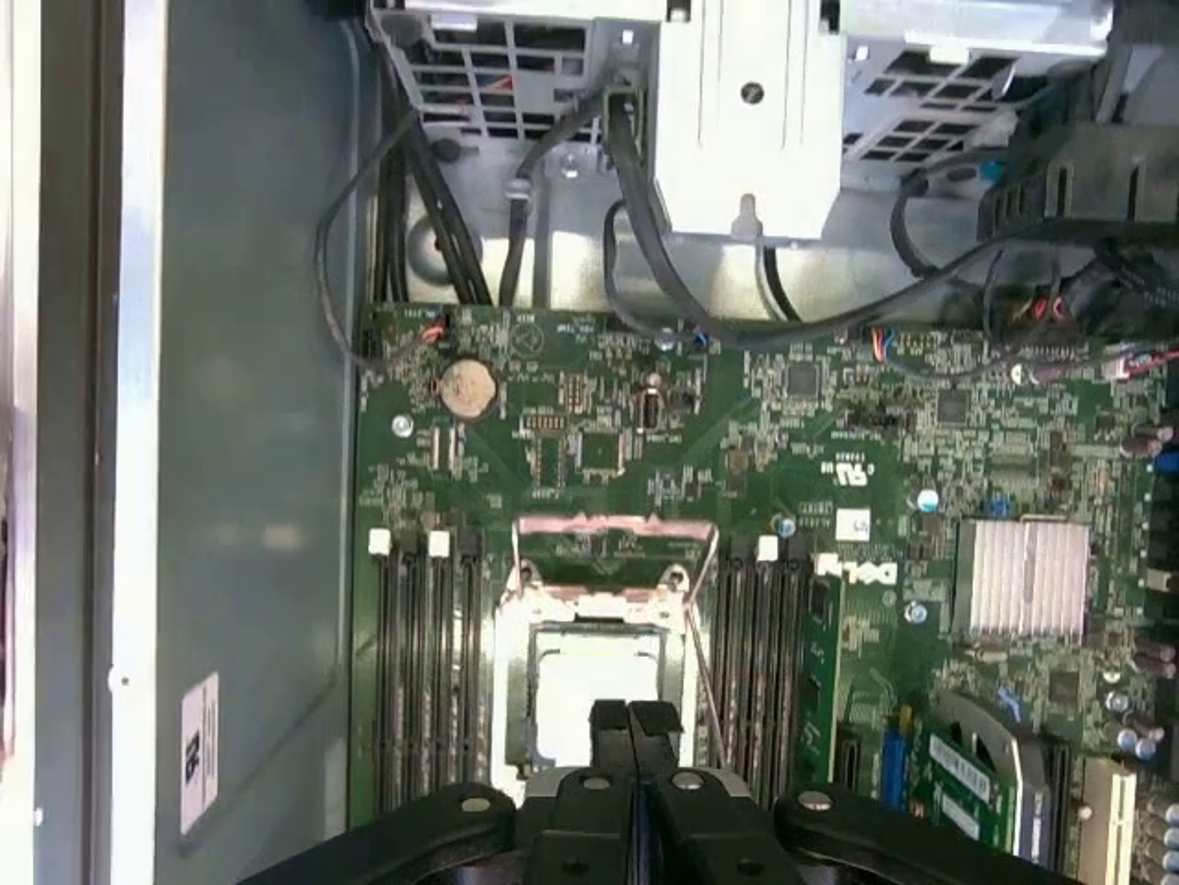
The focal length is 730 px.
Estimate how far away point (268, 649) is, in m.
0.197
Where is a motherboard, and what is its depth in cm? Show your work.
Position in the image: (877, 570)
Edge pixels: (354, 573), (1156, 613)
Size in pixels = √((1156 − 354)² + (613 − 573)²) = 803 px
Real size ≈ 30.9 cm
Depth = focal length × real size / size in pixels = 730 × 30.9 / 803 = 28.1 cm
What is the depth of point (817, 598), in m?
0.260
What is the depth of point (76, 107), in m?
0.113
